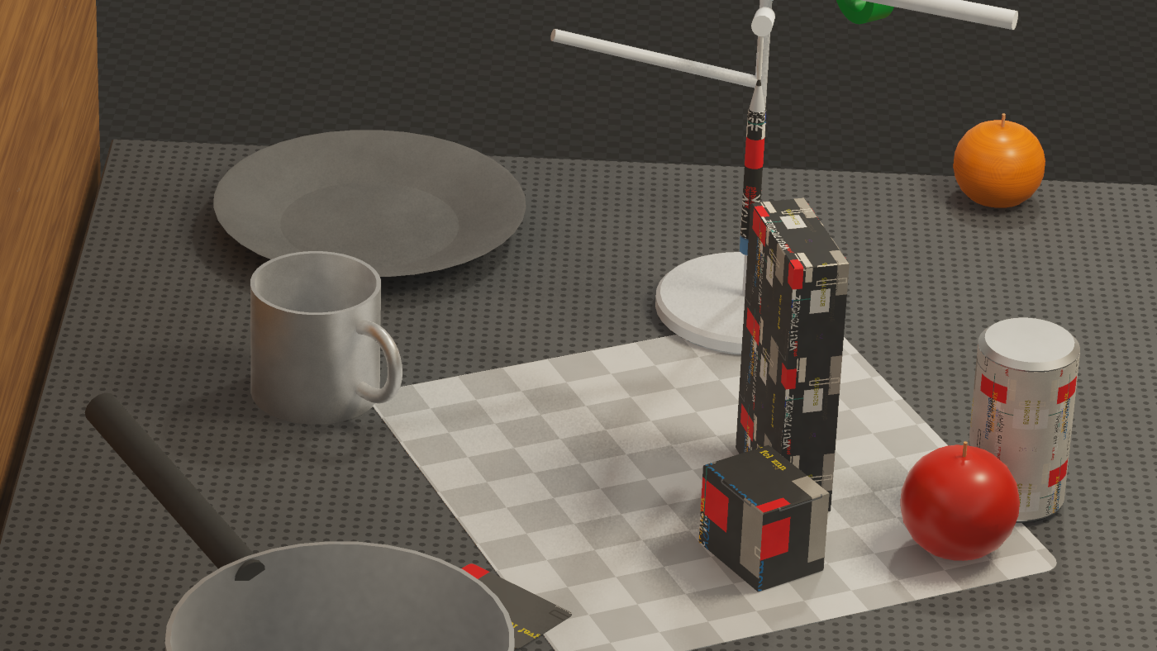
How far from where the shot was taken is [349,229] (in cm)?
304.3

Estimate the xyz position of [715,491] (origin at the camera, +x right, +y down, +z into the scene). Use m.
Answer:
(0.087, 0.106, 2.663)

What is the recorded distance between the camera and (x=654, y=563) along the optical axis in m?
2.675

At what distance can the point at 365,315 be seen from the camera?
2789 millimetres

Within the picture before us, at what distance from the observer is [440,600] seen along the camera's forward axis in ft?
8.103

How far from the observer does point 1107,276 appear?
119.21 inches

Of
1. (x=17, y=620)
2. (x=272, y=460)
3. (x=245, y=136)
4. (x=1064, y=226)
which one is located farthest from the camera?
(x=245, y=136)

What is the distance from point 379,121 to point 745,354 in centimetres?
219.2

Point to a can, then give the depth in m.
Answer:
(1027, 407), 2.683 m

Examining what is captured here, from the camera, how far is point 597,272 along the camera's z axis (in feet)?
9.868

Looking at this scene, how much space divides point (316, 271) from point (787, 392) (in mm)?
366

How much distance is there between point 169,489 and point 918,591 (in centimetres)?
49.3

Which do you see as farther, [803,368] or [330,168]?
[330,168]

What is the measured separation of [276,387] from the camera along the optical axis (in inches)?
110.44

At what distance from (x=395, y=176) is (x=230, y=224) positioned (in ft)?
0.522

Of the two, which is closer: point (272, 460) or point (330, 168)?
point (272, 460)

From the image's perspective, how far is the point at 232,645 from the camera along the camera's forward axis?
97.36 inches

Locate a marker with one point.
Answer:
(753, 161)

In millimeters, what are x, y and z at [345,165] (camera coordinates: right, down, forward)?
(-174, -120, 3117)
